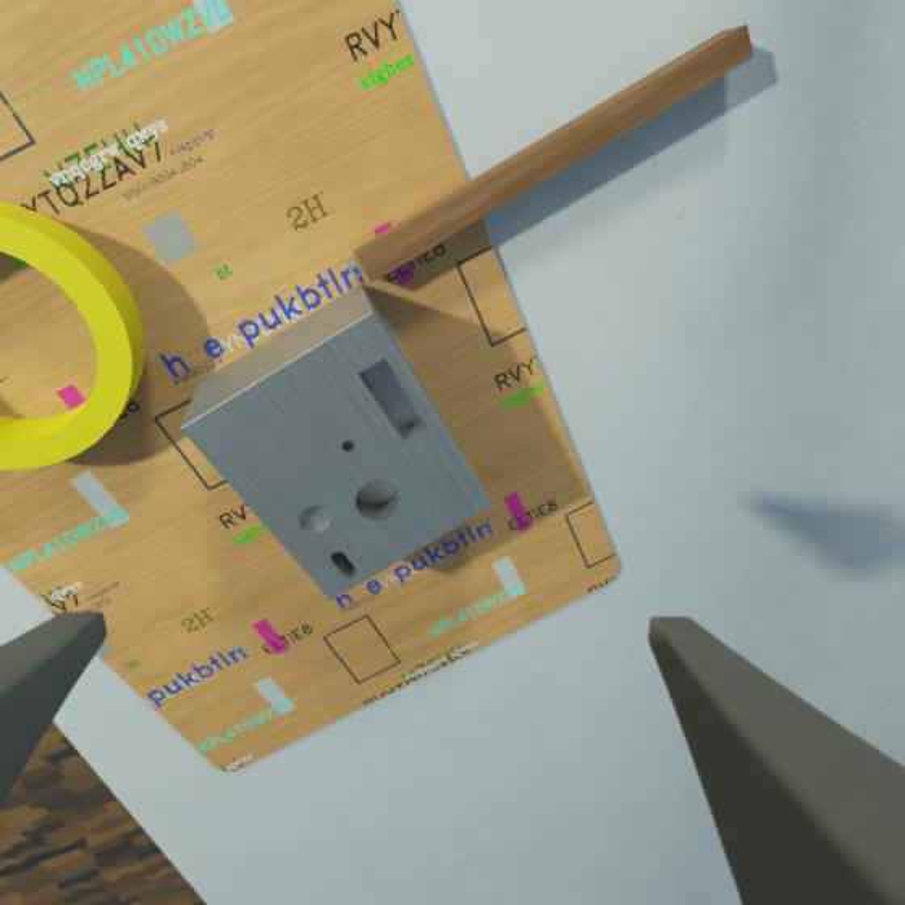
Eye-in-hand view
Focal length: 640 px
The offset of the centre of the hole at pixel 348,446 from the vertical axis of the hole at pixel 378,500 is 2.8 centimetres.
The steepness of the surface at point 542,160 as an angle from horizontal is 0°.
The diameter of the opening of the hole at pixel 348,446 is 0.5 centimetres.
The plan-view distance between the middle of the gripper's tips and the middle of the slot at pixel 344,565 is 9.5 centimetres.
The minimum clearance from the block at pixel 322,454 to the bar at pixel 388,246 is 0.4 centimetres.
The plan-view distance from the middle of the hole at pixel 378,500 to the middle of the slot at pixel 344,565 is 3.4 centimetres.
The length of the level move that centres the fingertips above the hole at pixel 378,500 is 6.6 centimetres.
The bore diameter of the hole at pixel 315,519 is 1.3 centimetres.
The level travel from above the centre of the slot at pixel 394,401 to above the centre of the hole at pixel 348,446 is 2.6 centimetres.
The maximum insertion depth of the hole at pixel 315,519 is 0.4 centimetres.
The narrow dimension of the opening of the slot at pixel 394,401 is 1.2 centimetres.
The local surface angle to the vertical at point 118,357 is 90°.
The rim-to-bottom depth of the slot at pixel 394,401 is 1.2 centimetres.
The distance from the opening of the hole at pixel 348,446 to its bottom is 0.6 centimetres.
